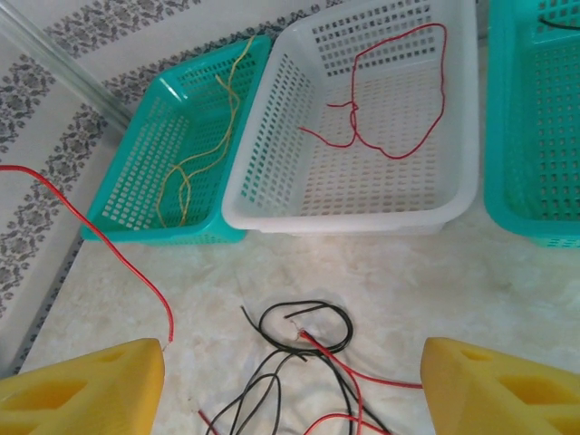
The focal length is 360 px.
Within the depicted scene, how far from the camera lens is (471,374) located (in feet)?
0.231

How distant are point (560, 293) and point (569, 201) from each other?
9.4 cm

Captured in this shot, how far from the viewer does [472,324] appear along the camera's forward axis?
33.4cm

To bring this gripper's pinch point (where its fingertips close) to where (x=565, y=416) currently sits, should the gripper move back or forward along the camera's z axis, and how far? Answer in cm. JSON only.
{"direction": "back", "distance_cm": 3.5}

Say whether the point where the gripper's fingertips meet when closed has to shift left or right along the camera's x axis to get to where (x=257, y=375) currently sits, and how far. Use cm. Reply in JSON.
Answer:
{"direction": "left", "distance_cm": 3.8}

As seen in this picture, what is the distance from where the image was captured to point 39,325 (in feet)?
2.298

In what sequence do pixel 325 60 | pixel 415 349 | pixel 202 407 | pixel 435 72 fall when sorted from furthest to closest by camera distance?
pixel 325 60
pixel 435 72
pixel 202 407
pixel 415 349

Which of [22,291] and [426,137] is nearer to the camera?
[426,137]

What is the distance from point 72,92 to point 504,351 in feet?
2.944

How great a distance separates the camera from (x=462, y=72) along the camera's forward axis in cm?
35.2

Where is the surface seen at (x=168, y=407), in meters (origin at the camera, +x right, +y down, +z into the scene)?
(-0.152, 0.231, 0.439)

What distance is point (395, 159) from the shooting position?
0.453m

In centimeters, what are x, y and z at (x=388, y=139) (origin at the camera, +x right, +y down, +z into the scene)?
(13.0, -10.9, 47.3)

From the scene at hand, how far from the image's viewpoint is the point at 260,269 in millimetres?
477

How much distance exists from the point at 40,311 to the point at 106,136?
1.342 ft

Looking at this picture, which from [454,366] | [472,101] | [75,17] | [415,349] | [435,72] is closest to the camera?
[454,366]

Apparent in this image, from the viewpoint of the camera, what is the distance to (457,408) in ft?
0.249

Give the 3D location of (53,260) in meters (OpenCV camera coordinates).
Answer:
(-0.489, 0.081, 0.728)

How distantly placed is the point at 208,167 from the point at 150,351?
0.556m

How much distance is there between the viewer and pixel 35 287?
0.698 metres

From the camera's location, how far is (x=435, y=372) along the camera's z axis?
0.086 meters

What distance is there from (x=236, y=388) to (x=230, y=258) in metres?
0.172

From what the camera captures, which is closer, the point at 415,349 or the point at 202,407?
the point at 415,349

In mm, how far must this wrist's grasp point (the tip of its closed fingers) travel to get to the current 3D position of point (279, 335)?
340

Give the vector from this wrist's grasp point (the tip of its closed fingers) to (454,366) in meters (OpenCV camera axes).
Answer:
(0.035, -0.004, -0.016)

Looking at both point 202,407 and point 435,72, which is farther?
point 435,72

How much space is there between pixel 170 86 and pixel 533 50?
0.575 meters
